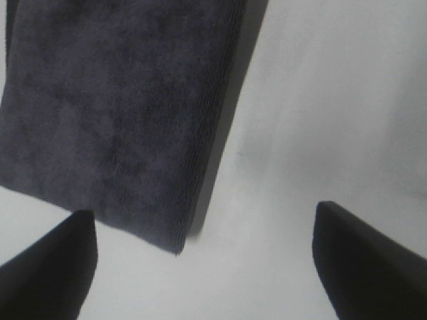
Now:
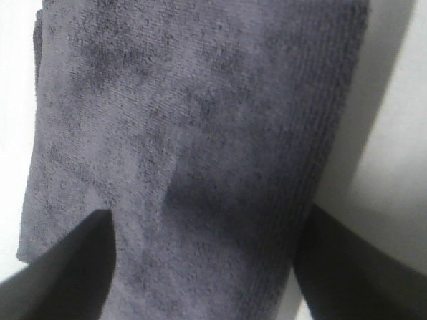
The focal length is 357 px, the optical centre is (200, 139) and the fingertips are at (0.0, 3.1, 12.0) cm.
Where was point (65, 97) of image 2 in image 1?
[43, 31]
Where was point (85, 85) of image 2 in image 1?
[63, 19]
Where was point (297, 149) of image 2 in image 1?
[221, 35]
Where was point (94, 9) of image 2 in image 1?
out of view
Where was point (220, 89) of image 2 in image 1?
[172, 8]
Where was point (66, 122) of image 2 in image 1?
[42, 51]
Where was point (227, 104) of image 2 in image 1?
[177, 18]
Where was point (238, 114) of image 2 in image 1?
[184, 23]
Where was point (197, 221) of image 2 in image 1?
[156, 101]
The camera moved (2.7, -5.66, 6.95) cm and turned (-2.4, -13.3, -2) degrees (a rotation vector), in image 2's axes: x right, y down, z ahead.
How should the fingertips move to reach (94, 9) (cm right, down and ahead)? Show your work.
Match in image 1: out of view, so can't triangulate
Depth by eye ~ 14.7 cm
Right of the camera = (x - centre x) * depth / focal length = (94 - 200) * 14.7 / 357 = -4.4 cm
Down from the camera = (y - centre y) * depth / focal length = (9 - 139) * 14.7 / 357 = -5.4 cm
From the fingertips = (right, down, depth) - fingertips = (-4.4, -5.4, 14.7) - (0.0, 3.1, 12.0) = (-4.4, -8.5, 2.7) cm
Between the fingers? no
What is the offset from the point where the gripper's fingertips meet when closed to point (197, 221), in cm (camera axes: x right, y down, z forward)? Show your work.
Match in image 1: (156, 101)
Lens distortion: small
Corrected for the turn = (156, 101) rotated by (2.4, 13.3, 2) degrees = (241, 86)
Shift in y = 86 - 221 = -135 px
Pixels from centre = 86 - 139 = -53 px
Depth = (focal length * move down - pixels from centre * move ahead) / shift = (357 * (-5.66) - (-53) * 6.95) / (-135) = (-2020.62 - (-368.35)) / (-135) = -1652.27 / (-135) = 12.2 cm
Right of the camera = (x - centre x) * depth / focal length = (197 - 200) * 12.2 / 357 = -0.1 cm
Down from the camera = (y - centre y) * depth / focal length = (221 - 139) * 12.2 / 357 = 2.8 cm
From the fingertips = (right, down, depth) - fingertips = (-0.1, 2.8, 12.2) - (0.0, 3.1, 12.0) = (-0.1, -0.3, 0.2) cm
Between the fingers? yes
